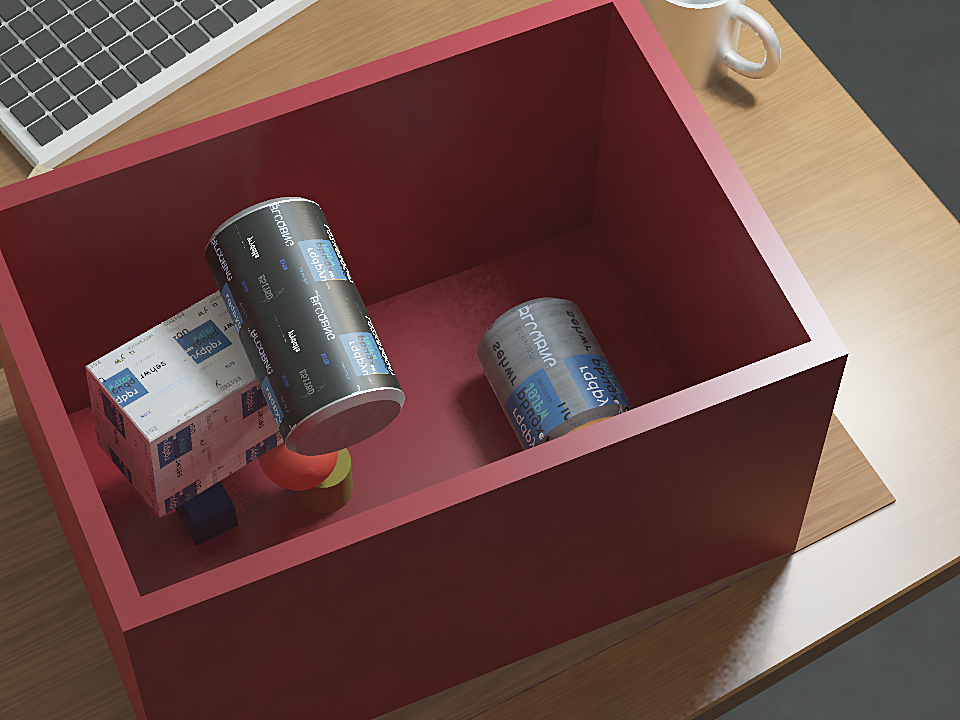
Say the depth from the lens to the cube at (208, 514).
I'd say 139 cm.
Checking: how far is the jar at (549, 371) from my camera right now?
Roughly 140 cm.
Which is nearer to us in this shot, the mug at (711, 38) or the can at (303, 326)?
Looks like the can.
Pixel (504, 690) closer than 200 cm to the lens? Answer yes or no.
yes
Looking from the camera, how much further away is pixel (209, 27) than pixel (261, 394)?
28 cm behind.
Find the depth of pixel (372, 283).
Pixel (372, 283) sits about 147 cm away.
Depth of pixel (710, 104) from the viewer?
Around 158 cm.
